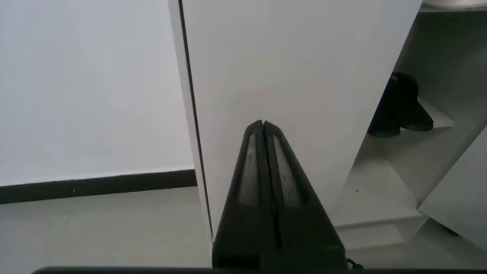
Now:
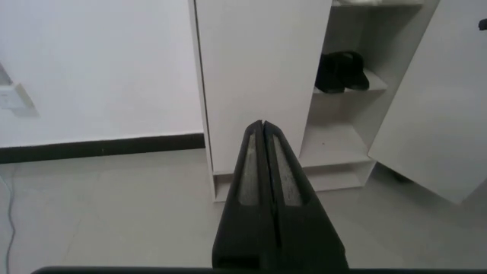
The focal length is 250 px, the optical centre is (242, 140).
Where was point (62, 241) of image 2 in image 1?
out of view
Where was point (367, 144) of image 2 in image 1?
[418, 194]
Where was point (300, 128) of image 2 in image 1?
[336, 188]
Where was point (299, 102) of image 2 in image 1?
[338, 156]
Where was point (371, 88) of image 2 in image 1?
[434, 127]
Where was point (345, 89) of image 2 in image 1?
[401, 130]
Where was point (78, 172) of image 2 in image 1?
[38, 220]
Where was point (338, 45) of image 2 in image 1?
hidden
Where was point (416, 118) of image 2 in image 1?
out of view
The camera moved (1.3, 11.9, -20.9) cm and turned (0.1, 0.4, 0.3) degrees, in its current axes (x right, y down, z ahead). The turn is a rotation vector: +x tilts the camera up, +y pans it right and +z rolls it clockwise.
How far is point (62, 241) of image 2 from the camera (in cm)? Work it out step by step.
In image 1: out of view, so can't triangulate
Estimated depth ≈ 75.4 cm
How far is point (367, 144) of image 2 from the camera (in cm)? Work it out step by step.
In image 1: (418, 194)
Lens distortion: small
Without the rotation = (418, 194) rotated by (-0.1, -0.4, -0.3) degrees = (416, 193)
Parallax in x = 416 − 367 = 49 px
Pixels from centre = 416 − 242 = 174 px
Depth = (focal length × move right − pixels from centre × move ahead) / parallax = (250 × 1.3 − 174 × (-20.9)) / 49 = (325 − (-3636.6)) / 49 = 3961.6 / 49 = 80.8 cm
